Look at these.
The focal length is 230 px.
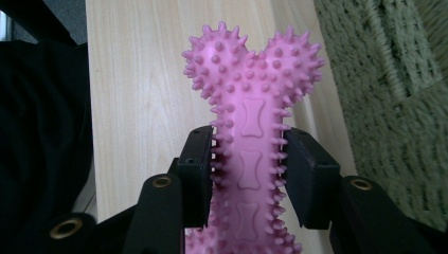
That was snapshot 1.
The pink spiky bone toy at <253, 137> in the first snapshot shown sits 0.077 meters from the camera.
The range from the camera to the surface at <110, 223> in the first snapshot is 0.061 meters.
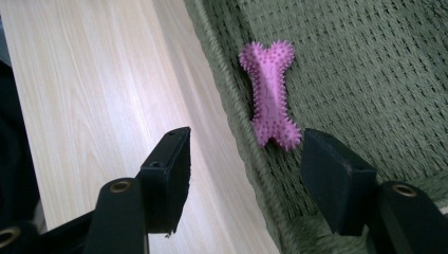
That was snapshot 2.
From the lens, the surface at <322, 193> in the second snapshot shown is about 0.086 meters away.
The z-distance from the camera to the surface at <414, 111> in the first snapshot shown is 0.128 meters.
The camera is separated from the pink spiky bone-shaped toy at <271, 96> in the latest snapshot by 0.232 meters.
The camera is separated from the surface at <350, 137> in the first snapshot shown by 0.200 meters.
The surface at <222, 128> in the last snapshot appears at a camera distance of 0.263 meters.
